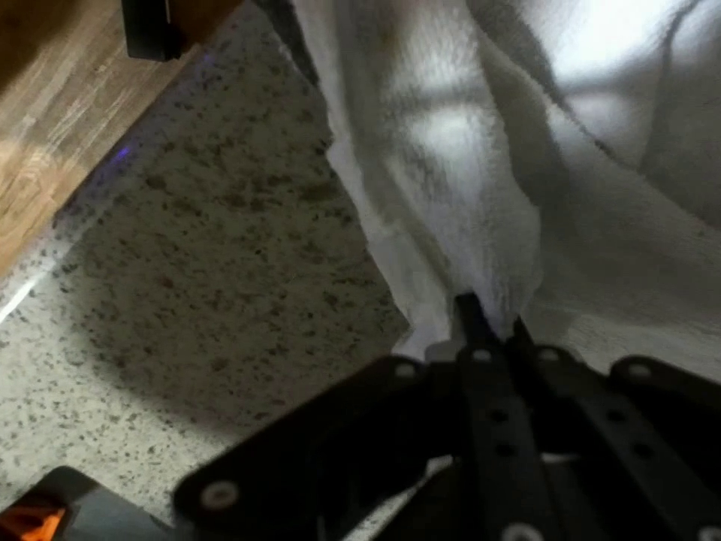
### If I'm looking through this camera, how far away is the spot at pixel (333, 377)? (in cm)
approx. 28.0 cm

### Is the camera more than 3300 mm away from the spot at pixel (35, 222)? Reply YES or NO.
NO

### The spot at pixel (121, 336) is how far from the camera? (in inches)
approx. 11.1 in

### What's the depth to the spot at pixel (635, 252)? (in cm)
approx. 19.3 cm

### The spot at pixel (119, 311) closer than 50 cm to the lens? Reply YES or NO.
YES

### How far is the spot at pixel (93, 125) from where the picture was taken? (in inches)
approx. 47.6 in

